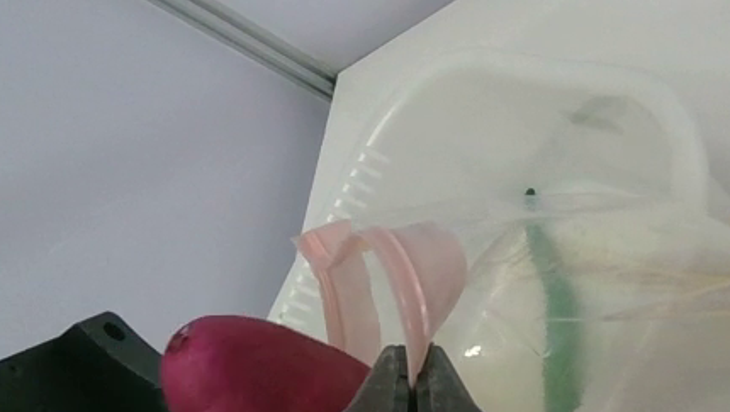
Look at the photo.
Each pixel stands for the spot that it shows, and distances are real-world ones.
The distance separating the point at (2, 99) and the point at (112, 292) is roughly two hundred nineteen millimetres.
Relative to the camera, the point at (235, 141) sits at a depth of eight hundred ninety-six millimetres.
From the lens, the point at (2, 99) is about seven hundred seventy-one millimetres away.
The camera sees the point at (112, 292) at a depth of seven hundred eighty millimetres.
